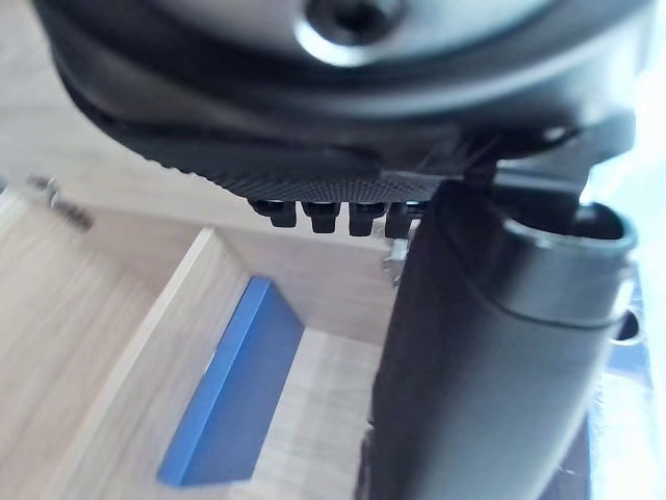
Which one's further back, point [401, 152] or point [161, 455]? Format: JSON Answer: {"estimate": "point [161, 455]"}
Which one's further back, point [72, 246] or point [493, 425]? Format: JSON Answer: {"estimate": "point [72, 246]"}
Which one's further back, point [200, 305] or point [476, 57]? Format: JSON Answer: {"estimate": "point [200, 305]"}
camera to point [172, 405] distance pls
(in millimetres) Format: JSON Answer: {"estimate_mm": 371}
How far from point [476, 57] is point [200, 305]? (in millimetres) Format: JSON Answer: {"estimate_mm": 405}
